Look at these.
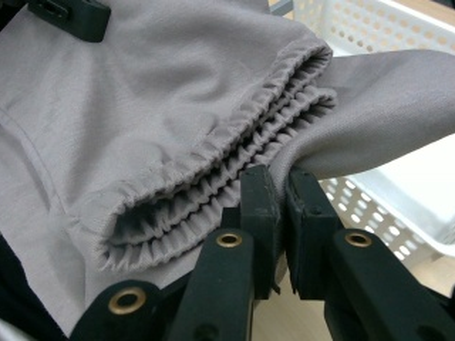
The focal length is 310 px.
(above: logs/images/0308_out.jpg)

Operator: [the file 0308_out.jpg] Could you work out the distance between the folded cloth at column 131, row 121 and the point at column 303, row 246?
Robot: 0.135 m
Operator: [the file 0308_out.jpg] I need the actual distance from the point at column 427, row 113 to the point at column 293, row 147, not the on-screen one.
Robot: 0.042 m
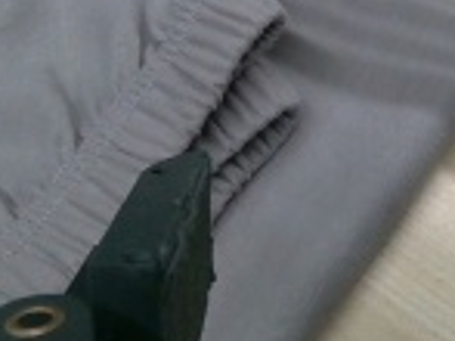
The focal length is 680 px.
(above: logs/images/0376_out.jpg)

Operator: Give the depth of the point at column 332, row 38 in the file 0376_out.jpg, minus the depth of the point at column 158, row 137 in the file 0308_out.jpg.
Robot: 0.040 m
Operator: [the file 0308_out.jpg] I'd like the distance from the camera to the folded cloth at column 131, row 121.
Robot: 0.179 m
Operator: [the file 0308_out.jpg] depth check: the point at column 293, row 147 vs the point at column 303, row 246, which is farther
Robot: the point at column 293, row 147
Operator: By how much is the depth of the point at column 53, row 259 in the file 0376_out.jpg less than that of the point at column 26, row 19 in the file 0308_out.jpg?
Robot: 0.028 m
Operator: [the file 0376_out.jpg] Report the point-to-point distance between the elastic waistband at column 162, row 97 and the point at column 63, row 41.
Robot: 0.050 m
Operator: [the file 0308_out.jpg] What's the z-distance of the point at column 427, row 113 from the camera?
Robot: 0.090 m
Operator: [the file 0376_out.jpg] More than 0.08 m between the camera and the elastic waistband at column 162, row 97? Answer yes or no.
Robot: yes
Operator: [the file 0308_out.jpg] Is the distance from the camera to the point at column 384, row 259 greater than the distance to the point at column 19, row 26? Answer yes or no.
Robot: no
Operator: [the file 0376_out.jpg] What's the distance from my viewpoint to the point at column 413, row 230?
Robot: 0.180 m
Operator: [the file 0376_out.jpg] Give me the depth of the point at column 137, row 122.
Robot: 0.183 m
